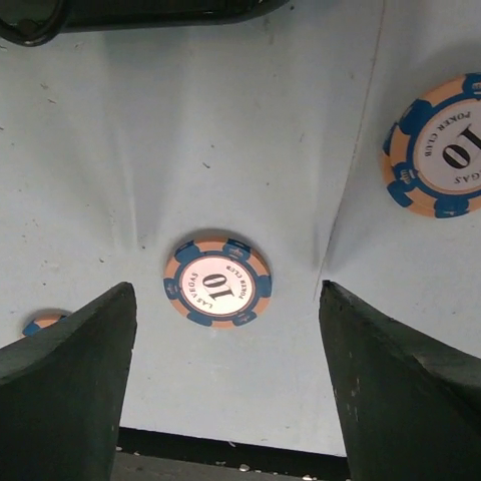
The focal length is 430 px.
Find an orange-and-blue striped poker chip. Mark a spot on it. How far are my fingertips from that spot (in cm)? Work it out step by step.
Where the fingertips would meet: pixel (227, 292), depth ≈ 14.9 cm
Orange-and-blue striped poker chip: pixel (217, 280), depth ≈ 16.0 cm
Forward = object depth - fingertip depth = 16.0 - 14.9 = 1.1 cm
Right of the fingertips ≈ -0.4 cm
Down from the fingertips ≈ -0.3 cm
Total distance = √(forward² + right² + down²) = √(1.1² + (-0.4)² + (-0.3)²) = 1.2 cm
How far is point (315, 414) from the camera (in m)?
0.19
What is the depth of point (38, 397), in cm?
7.1
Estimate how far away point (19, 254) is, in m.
0.17
